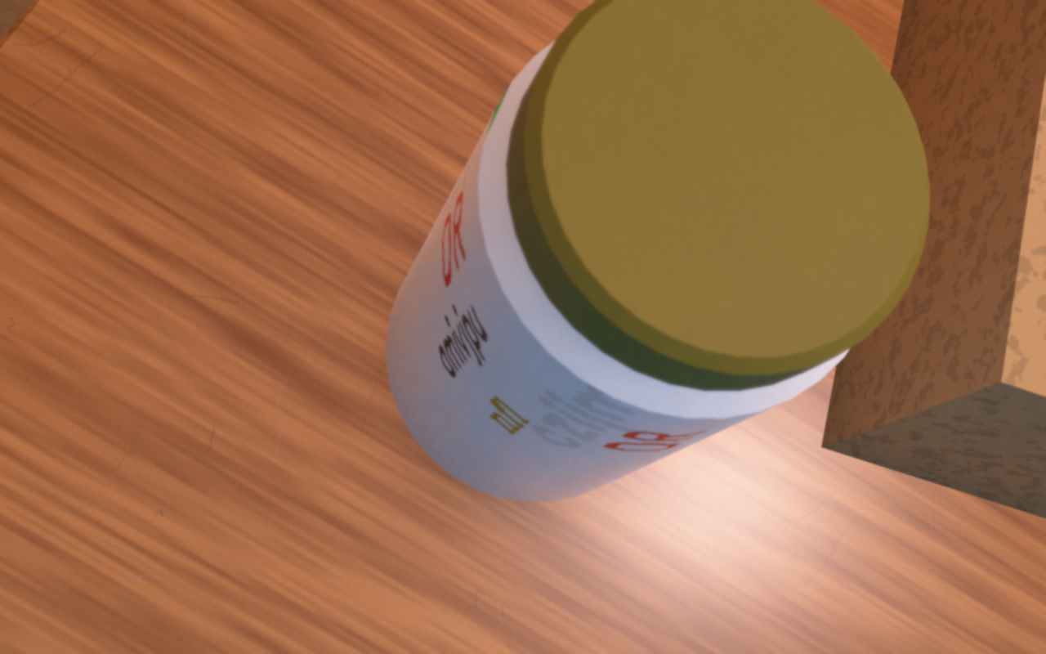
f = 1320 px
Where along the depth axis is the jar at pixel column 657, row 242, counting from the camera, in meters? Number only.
0.179
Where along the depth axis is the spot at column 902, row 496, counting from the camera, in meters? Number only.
0.318
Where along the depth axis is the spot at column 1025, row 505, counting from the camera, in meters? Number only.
0.319
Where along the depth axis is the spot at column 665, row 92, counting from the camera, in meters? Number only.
0.185
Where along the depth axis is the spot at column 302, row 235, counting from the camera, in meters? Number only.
0.299
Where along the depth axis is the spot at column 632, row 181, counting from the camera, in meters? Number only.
0.180
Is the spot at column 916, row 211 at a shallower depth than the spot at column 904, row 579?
yes
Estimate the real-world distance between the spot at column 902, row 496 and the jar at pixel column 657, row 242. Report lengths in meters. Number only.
0.166
